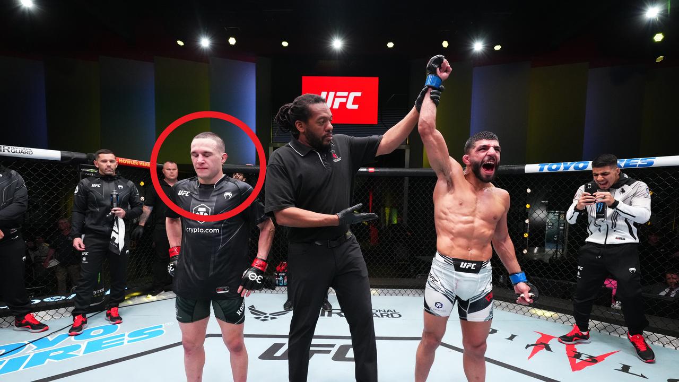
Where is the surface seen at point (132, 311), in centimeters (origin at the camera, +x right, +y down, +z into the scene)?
(-255, 148, 390)

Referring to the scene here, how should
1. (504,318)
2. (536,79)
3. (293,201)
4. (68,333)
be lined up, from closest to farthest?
(293,201) < (68,333) < (504,318) < (536,79)

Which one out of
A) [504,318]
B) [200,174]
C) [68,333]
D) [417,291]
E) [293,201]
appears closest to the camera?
[293,201]

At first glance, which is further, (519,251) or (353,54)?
(353,54)

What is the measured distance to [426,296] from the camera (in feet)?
6.99

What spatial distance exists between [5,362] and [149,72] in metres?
6.15

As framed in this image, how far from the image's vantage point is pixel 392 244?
20.8ft

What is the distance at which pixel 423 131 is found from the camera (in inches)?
74.1

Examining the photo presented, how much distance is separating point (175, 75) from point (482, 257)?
7.48 metres

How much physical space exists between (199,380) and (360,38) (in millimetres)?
6672

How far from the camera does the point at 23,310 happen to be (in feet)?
10.8

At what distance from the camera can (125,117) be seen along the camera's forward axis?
270 inches

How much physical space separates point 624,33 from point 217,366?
8.71m

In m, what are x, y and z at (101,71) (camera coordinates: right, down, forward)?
(-5.01, -2.52, 6.66)

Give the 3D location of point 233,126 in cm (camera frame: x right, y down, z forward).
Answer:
(-249, -153, 745)

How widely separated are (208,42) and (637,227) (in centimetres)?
771

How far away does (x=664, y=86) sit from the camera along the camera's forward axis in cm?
605

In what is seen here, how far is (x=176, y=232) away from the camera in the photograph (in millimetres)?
2195

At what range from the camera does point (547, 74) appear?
271 inches

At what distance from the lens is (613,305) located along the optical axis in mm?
3893

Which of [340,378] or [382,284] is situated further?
[382,284]

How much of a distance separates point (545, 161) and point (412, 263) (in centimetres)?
399

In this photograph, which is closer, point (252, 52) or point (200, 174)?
point (200, 174)
